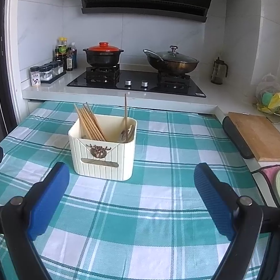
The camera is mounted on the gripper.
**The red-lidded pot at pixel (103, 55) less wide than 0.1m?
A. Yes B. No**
B. No

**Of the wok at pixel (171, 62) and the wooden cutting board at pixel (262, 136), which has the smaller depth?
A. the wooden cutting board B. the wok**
A. the wooden cutting board

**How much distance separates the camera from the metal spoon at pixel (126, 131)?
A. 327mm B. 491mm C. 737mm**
B. 491mm

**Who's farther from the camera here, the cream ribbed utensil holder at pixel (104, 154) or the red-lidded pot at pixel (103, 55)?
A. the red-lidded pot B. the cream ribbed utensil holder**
A. the red-lidded pot

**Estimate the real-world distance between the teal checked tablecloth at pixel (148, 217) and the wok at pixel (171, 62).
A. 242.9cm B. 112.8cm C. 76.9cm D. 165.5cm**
C. 76.9cm

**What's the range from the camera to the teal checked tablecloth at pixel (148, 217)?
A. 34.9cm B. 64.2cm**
A. 34.9cm

